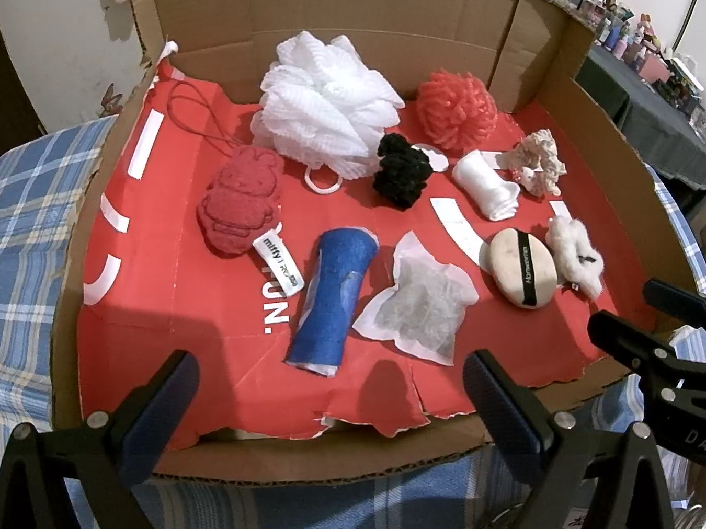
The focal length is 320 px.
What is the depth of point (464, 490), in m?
0.12
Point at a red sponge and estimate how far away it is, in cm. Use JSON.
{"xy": [238, 208], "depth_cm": 15.9}
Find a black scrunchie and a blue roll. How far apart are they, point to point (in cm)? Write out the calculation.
Black scrunchie: at (406, 168), depth ≈ 17.1 cm
Blue roll: at (345, 250), depth ≈ 16.1 cm
Difference across the image ≈ 5.9 cm
Depth difference = 17.1 - 16.1 = 1.0 cm
Straight-line distance = sqrt(difference across the image^2 + depth difference^2) = sqrt(5.9^2 + 1.0^2) = 6.0 cm
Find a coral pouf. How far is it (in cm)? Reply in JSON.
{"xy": [455, 106], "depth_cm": 19.3}
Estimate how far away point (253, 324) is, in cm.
15.7
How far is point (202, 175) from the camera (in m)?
0.18
